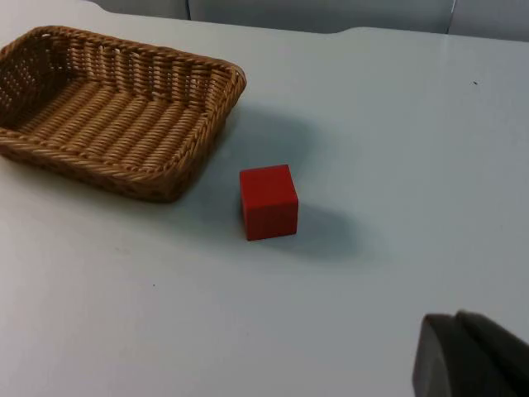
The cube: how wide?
5.1cm
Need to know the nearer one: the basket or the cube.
the cube
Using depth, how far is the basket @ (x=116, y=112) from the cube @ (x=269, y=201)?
27.3cm
